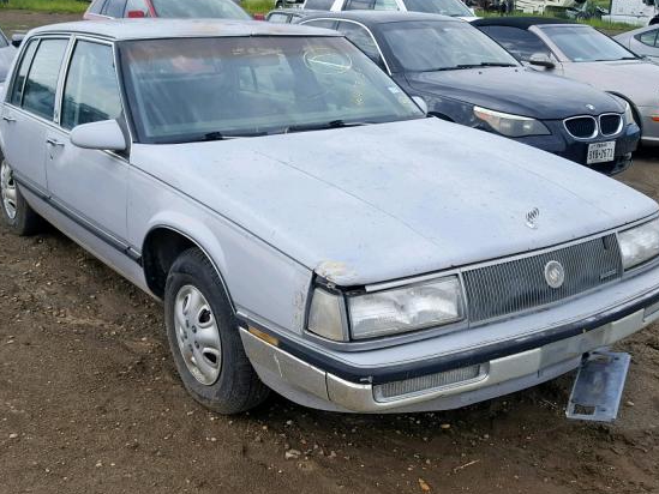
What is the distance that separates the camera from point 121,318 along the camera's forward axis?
4.38 m

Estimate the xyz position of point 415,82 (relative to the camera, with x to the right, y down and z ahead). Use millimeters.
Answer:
(788, -1505, 7032)

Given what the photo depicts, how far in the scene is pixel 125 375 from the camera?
12.2ft

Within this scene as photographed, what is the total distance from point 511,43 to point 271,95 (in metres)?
6.50

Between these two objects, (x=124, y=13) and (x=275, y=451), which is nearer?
(x=275, y=451)

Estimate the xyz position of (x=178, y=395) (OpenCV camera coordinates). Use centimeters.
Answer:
(-69, 68, 355)

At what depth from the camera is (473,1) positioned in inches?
1589

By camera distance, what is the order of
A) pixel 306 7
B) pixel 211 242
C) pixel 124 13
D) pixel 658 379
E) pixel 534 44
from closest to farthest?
pixel 211 242, pixel 658 379, pixel 534 44, pixel 124 13, pixel 306 7

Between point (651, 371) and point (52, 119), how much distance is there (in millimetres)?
3547

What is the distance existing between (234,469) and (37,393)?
3.69ft

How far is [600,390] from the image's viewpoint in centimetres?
326

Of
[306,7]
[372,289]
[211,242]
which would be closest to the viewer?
[372,289]

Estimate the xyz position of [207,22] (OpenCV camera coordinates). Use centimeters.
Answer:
(-71, -131, 447)

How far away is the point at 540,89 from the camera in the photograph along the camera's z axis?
22.7ft

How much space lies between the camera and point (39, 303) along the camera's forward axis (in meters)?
4.55

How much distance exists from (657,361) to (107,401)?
272 centimetres

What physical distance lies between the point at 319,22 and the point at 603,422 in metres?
6.19

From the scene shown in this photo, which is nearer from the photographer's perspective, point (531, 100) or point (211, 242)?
point (211, 242)

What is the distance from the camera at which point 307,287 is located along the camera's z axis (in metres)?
2.62

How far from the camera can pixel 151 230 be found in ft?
11.4

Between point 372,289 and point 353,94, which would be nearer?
point 372,289

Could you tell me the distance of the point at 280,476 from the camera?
297cm

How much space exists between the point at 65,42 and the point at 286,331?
9.12 ft
